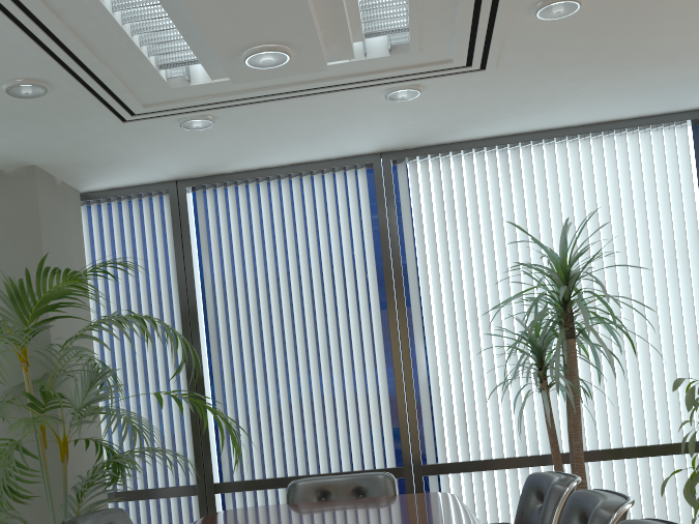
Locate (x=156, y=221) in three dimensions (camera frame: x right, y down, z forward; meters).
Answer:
(-1.46, -0.31, 6.93)

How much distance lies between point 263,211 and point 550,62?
245 cm

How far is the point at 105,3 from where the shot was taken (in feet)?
13.0

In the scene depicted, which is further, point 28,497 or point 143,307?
point 143,307

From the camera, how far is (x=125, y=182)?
675cm

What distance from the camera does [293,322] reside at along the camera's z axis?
6.77m

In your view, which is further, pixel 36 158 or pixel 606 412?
pixel 606 412

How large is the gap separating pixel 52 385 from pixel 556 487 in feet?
10.6

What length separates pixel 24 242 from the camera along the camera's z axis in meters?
5.98

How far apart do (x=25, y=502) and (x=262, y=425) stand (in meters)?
1.93

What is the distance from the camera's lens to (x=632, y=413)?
6.49 meters

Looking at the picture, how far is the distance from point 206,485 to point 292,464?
65cm

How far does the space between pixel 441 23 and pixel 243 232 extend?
2.74m

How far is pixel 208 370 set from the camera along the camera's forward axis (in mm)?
6773

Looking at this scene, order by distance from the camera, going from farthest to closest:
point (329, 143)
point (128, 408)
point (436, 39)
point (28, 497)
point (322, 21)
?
point (128, 408), point (329, 143), point (28, 497), point (436, 39), point (322, 21)

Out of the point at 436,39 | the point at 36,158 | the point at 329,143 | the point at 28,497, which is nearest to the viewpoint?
the point at 436,39

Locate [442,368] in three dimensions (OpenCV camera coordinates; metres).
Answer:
(0.67, 0.77, 6.61)

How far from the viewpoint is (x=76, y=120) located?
531cm

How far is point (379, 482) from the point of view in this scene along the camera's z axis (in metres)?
5.17

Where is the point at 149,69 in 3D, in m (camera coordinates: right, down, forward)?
(-1.00, -0.95, 4.68)

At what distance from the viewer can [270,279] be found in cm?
680

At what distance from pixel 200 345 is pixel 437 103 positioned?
2.41 meters
